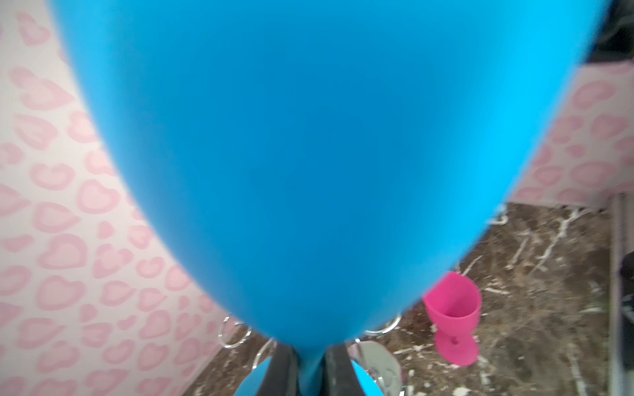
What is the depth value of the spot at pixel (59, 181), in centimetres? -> 45.0 centimeters
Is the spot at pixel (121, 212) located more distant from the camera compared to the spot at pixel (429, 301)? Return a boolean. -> true
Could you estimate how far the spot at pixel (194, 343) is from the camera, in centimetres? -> 65.7 centimeters
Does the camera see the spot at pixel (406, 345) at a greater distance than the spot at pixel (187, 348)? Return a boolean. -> false
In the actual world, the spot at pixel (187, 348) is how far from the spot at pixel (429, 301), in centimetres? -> 66.3 centimeters
